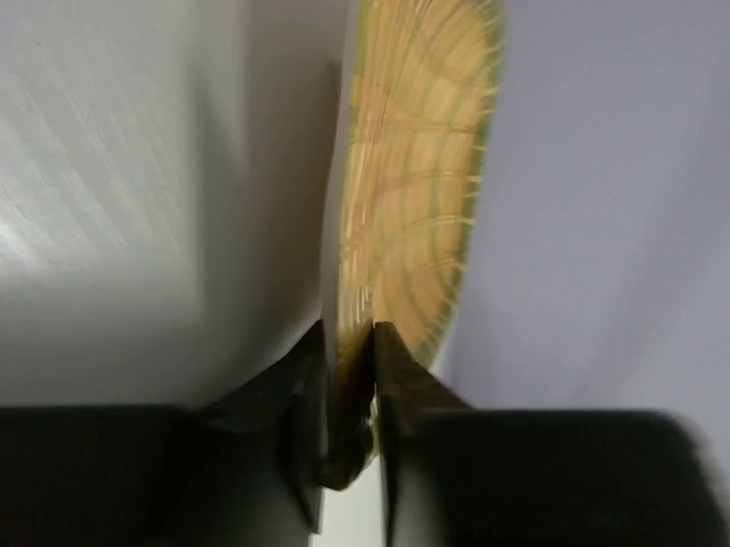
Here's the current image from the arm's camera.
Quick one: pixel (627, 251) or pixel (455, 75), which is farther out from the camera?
pixel (627, 251)
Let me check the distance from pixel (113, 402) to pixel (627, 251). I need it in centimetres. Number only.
58.3
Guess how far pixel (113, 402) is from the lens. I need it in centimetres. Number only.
7.9
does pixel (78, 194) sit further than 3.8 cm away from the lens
Yes.
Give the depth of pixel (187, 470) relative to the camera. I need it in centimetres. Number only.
4.0
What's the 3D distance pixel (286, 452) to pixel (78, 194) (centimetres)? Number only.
4.9
